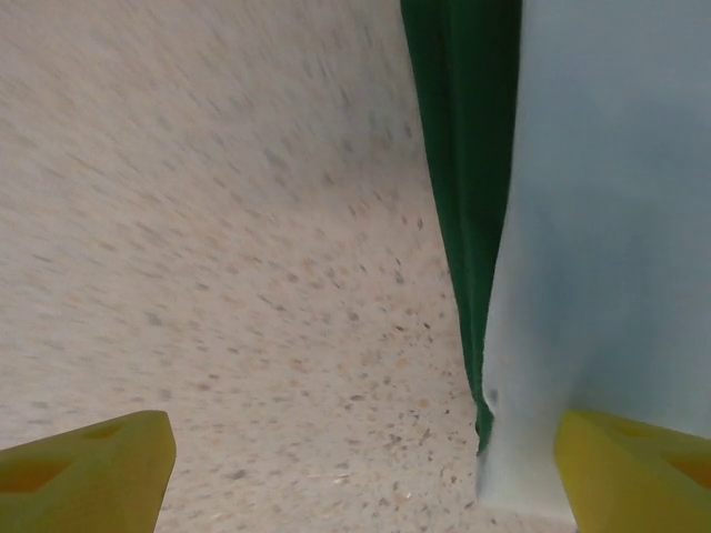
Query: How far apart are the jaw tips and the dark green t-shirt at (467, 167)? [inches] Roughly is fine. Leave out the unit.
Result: 4
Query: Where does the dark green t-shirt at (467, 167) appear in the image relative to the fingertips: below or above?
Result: above
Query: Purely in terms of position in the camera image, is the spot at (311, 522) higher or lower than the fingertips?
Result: lower
